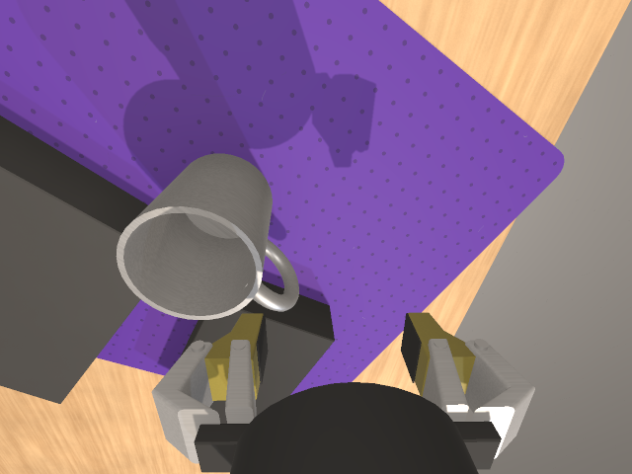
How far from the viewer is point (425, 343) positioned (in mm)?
113

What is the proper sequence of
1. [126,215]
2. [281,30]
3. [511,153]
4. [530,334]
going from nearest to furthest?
[281,30], [126,215], [511,153], [530,334]

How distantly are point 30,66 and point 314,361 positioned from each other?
0.265 metres

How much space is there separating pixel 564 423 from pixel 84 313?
7.904ft

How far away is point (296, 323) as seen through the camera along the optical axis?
230mm

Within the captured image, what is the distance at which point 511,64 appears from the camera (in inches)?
7.15

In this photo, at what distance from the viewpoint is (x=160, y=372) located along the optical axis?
0.991ft

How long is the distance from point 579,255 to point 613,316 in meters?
0.451

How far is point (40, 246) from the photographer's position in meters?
0.176

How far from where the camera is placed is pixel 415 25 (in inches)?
6.62

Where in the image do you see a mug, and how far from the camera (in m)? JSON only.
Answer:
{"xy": [201, 248], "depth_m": 0.204}

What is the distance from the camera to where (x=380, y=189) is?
21.6cm

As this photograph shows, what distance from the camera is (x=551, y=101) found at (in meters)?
0.194

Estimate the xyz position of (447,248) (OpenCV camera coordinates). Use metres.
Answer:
(0.109, 0.009, 0.247)

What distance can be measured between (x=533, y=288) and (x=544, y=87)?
4.023 feet

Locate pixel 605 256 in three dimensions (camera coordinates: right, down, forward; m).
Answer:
(1.064, 0.071, 1.094)

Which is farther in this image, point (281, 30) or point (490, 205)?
point (490, 205)

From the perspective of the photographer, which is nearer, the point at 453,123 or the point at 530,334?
the point at 453,123
